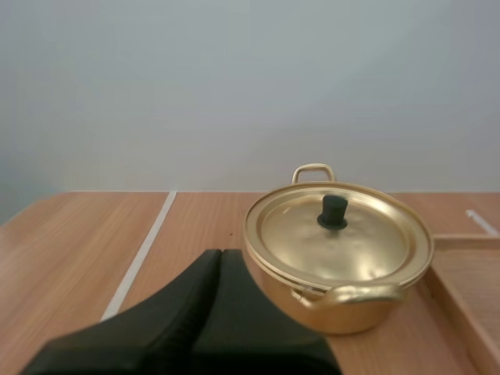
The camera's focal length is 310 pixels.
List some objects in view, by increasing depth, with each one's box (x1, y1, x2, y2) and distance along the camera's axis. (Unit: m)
- gold metal pot: [244, 164, 434, 334], 0.247 m
- wooden tray: [425, 235, 500, 375], 0.312 m

